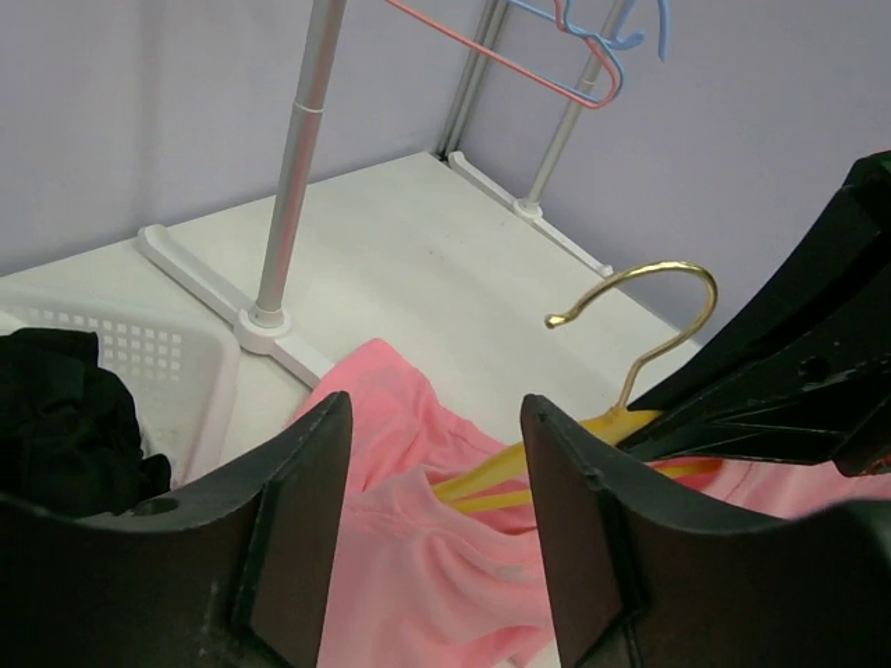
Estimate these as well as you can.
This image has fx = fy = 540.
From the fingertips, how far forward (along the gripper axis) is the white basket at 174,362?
Around 195 mm forward.
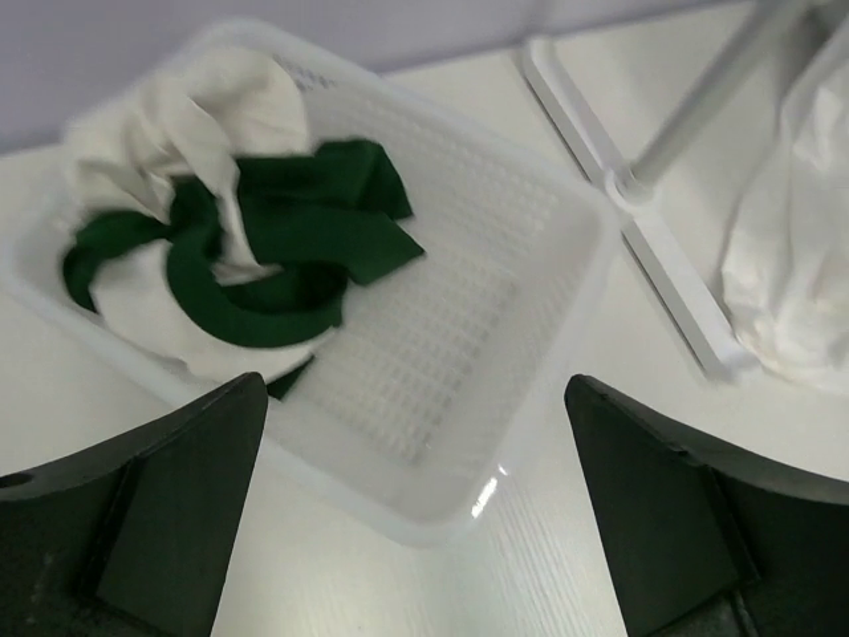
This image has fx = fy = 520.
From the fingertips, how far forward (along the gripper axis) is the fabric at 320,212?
Around 207 mm forward.
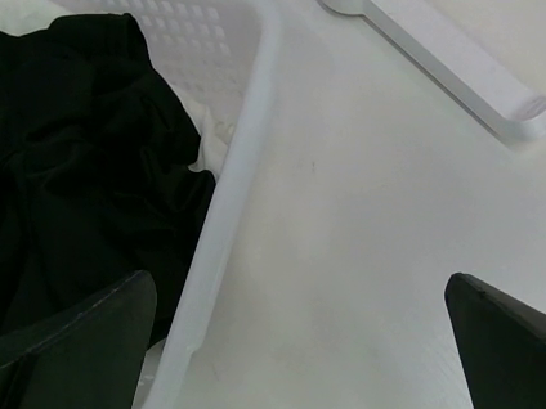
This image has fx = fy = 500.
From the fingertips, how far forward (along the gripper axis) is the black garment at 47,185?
Around 82 mm forward.
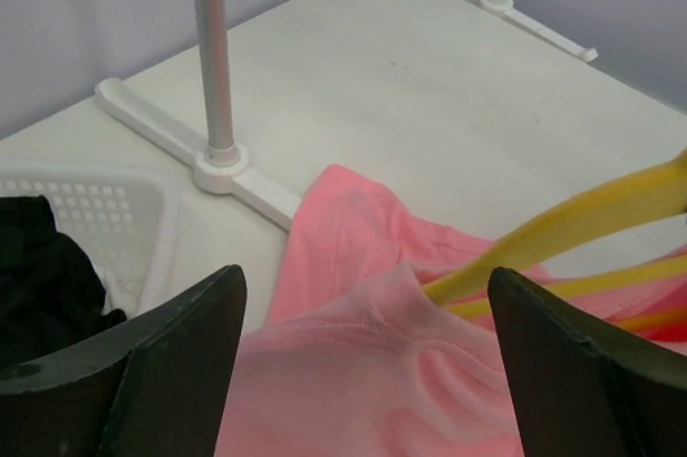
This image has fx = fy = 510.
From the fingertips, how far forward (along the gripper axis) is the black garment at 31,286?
Around 93 mm forward.
